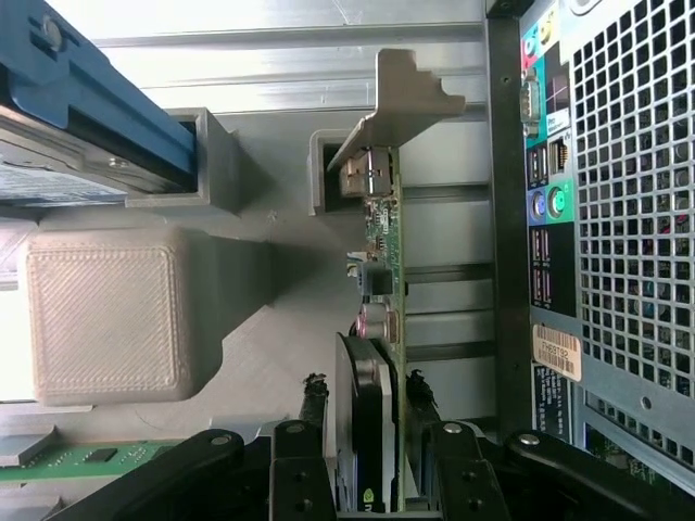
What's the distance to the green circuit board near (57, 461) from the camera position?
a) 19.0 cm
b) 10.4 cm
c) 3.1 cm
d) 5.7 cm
a

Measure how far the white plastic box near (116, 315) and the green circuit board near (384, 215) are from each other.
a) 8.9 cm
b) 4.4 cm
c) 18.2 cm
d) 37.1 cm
a

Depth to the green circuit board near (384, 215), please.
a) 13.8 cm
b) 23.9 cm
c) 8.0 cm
a

